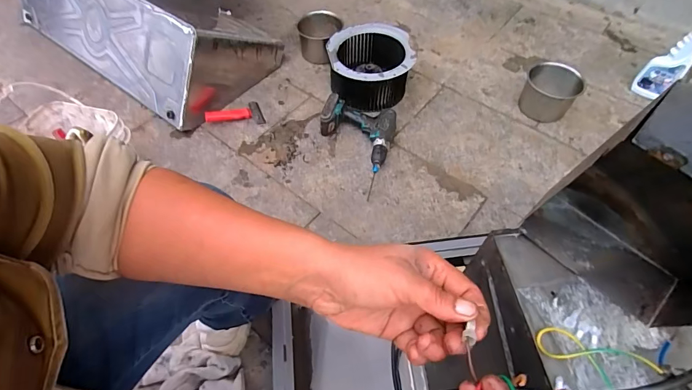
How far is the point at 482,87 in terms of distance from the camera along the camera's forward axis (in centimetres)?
122.5

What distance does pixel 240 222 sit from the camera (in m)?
0.293

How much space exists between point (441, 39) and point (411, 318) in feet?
4.360

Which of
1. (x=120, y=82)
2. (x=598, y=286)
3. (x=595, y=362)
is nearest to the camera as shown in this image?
(x=595, y=362)

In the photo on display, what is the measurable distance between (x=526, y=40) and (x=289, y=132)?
975 mm

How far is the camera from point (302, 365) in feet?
2.309

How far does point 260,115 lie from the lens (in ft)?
3.631

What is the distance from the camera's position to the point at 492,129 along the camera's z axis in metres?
1.110

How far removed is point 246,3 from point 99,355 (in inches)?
55.08

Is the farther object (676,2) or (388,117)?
(676,2)

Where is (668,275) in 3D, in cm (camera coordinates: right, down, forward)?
(29.2, 7.3, 33.9)

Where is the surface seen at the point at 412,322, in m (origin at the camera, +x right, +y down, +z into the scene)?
(0.049, 0.094, 0.277)

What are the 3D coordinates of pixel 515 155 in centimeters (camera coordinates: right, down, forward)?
(48.0, -11.2, 105.7)

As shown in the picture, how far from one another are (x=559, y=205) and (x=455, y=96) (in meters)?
0.899

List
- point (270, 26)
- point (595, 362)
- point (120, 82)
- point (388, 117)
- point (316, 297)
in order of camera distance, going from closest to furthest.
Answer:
1. point (316, 297)
2. point (595, 362)
3. point (388, 117)
4. point (120, 82)
5. point (270, 26)

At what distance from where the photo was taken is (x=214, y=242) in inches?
11.34

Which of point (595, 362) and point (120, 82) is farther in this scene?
point (120, 82)

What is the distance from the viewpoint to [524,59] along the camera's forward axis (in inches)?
51.96

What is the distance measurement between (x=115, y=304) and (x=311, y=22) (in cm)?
116.3

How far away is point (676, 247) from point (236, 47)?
3.776ft

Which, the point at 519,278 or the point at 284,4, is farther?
the point at 284,4

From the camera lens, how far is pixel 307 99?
1154 millimetres

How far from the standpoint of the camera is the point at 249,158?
1028mm
